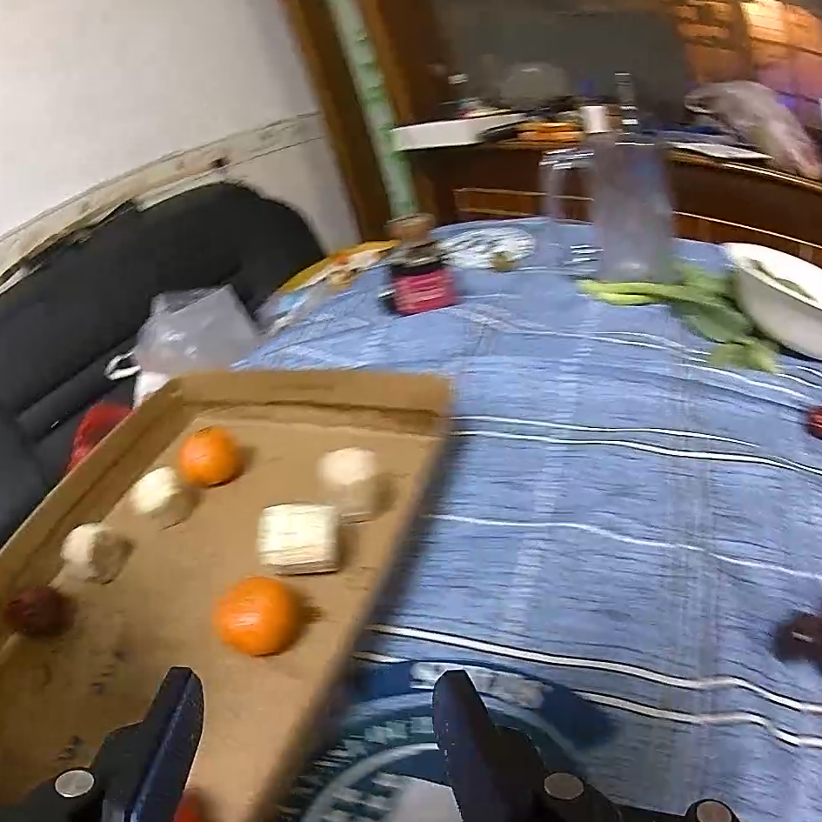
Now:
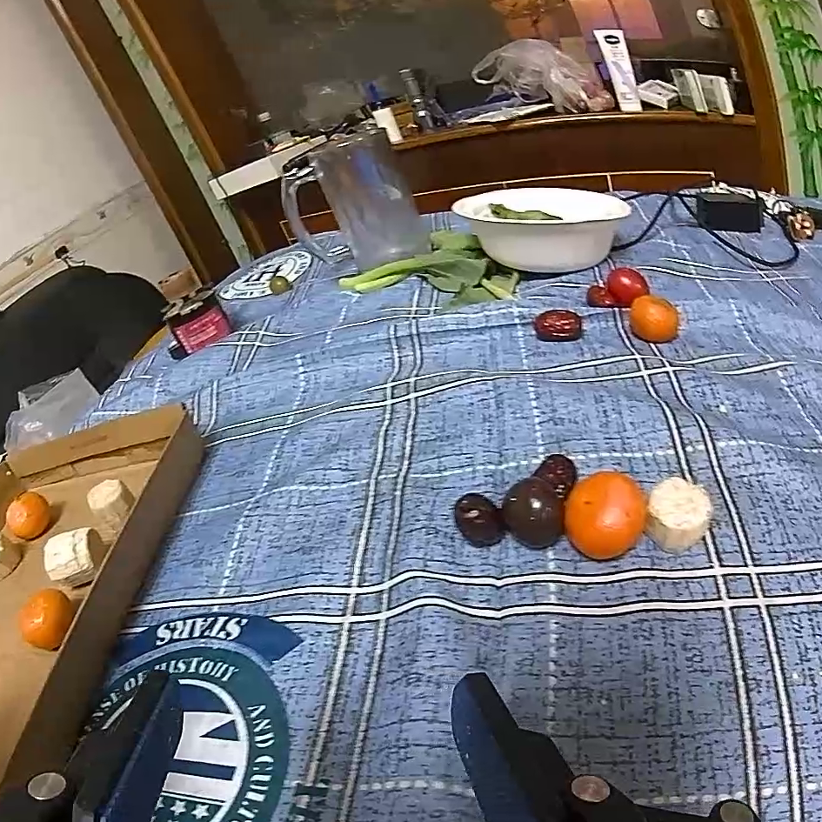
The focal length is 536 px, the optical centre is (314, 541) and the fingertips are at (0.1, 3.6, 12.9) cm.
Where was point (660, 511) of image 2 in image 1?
out of view
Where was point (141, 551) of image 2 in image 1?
[399, 557]
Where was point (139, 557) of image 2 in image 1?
[397, 564]
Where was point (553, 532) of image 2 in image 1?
out of view
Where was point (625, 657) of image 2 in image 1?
out of view
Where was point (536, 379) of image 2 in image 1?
[815, 481]
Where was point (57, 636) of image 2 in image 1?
[276, 644]
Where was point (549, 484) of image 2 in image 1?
out of view
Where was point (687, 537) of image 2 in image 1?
out of view
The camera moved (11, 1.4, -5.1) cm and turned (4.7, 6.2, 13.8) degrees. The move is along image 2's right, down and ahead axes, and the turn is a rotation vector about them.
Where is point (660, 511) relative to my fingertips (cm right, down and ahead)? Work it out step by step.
In image 1: out of view, so can't triangulate
Depth ≈ 17.2 cm
Right of the camera ≈ 13.1 cm
Down from the camera ≈ -1.1 cm
From the fingertips = (right, down, depth) - fingertips = (13.1, -1.1, 17.2) - (0.1, 3.6, 12.9) = (13.0, -4.7, 4.3) cm
If I closed now, would that point be between the fingertips? no
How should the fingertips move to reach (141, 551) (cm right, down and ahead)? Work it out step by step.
In image 1: (399, 557)
Lens distortion: small
Corrected for the turn = (399, 557) rotated by (-4.7, -6.2, -13.8) degrees = (348, 587)
Shift in x = 348 - 141 = 207 px
Pixels from centre = 348 - 314 = 34 px
Depth = (focal length · move right - pixels from centre · move ahead) / shift = (536 · 11 - 34 · (-5.1)) / 207 = (5896 - (-173.4)) / 207 = 6069.4 / 207 = 29.3 cm
Right of the camera ≈ -9.8 cm
Down from the camera ≈ 0.6 cm
From the fingertips = (right, down, depth) - fingertips = (-9.8, 0.6, 29.3) - (0.1, 3.6, 12.9) = (-9.9, -3.0, 16.4) cm
If I closed now, would that point be between the fingertips? no
